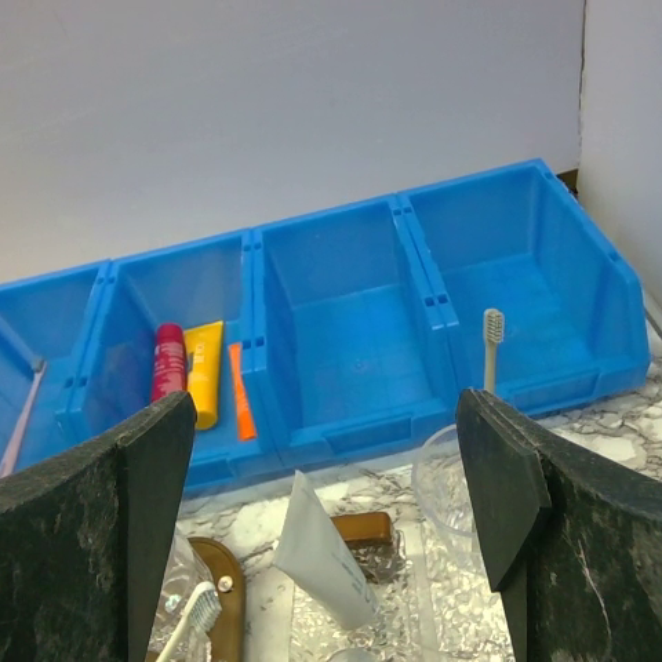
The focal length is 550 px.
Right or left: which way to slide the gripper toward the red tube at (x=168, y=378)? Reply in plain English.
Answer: To bring the tool in line with the red tube at (x=168, y=378), nudge it left.
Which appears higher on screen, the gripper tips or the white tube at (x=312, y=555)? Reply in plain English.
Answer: The gripper tips are higher in the photo.
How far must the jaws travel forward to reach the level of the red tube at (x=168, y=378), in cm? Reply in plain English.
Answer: Ignoring sideways offset, the red tube at (x=168, y=378) is ahead of the fingertips along the approach axis by 23.3 centimeters.
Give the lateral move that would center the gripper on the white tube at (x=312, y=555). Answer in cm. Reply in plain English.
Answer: To line the gripper up with the white tube at (x=312, y=555), it needs to move 1.3 centimeters to the left.
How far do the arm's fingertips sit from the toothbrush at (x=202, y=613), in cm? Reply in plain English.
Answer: The toothbrush at (x=202, y=613) is located 18.8 centimeters from the end effector's fingertips.
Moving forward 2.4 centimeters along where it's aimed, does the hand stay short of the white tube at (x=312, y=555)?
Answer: no
